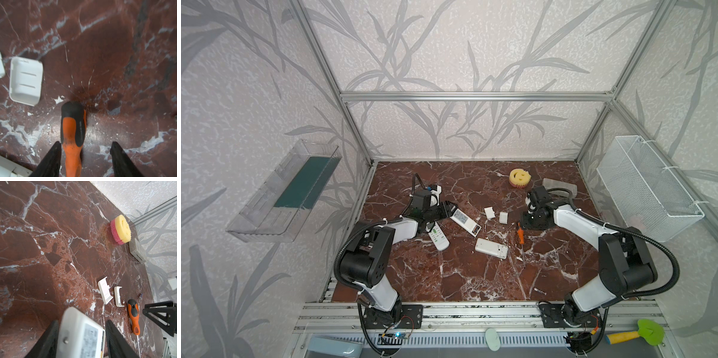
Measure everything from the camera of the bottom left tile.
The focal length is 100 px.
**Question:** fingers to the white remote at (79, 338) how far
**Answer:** The fingertips are 0.5in from the white remote at (79, 338).

